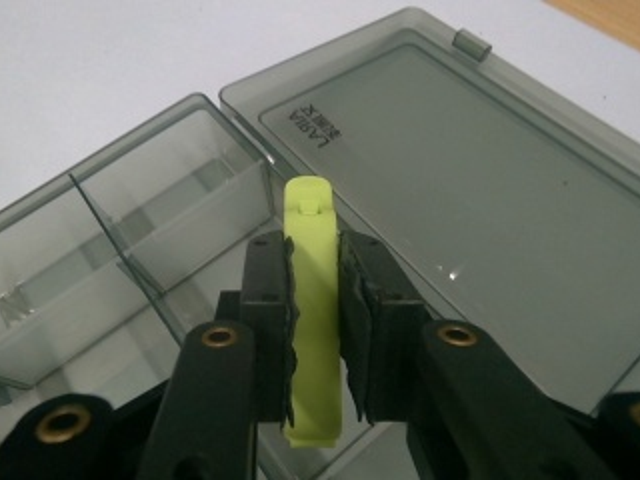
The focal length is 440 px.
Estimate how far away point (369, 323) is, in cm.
7.4
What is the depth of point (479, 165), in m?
0.20
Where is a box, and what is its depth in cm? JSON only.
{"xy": [531, 215], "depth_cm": 18.8}
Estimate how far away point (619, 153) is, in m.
0.19
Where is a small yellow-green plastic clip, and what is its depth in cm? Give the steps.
Location: (307, 213)
Endpoints: (313, 176), (313, 446)
Span in pixels = 446 - 176 = 270 px
Physical span ≈ 6.0 cm
Distance from the camera = focal length × physical span / span in pixels = 440 × 6.0 / 270 = 9.8 cm
